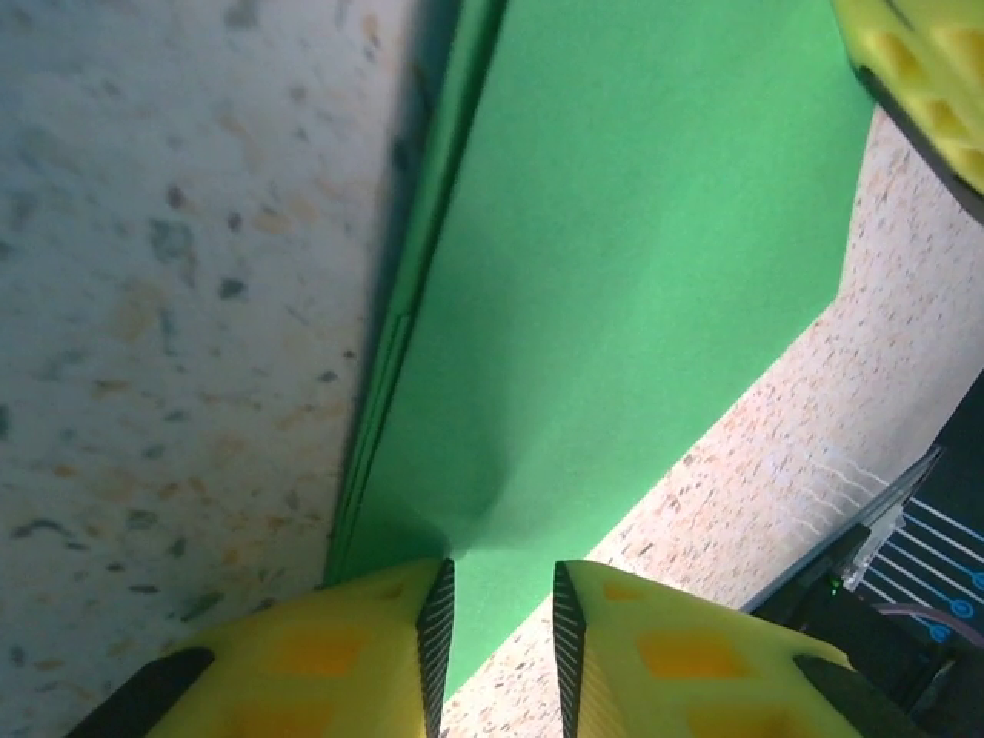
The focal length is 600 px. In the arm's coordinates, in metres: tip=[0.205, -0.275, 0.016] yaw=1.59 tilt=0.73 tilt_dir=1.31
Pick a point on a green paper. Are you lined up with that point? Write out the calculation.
Green paper: pixel (643, 223)
Going straight down, the gripper lands at: (470, 556)
Gap right in the picture ≈ 0.033 m
Gap up in the picture ≈ 0.048 m
Picture right, in the arm's axes = (cos(yaw), sin(yaw)) = (cos(1.59), sin(1.59)) = (-0.019, 1.000)
Picture up, in the arm's axes = (-sin(yaw), cos(yaw)) = (-1.000, -0.019)
Move = gap right × picture right + gap up × picture up = 0.033 × (-0.019, 1.000) + 0.048 × (-1.000, -0.019) = (-0.049, 0.032) m
Target = tip + move = (0.205, -0.275) + (-0.049, 0.032) = (0.156, -0.243) m
Distance to move = √((-0.049)² + 0.032²) = 0.059 m
Lined up (within 0.02 m)? 0.059 ≥ 0.02, so no
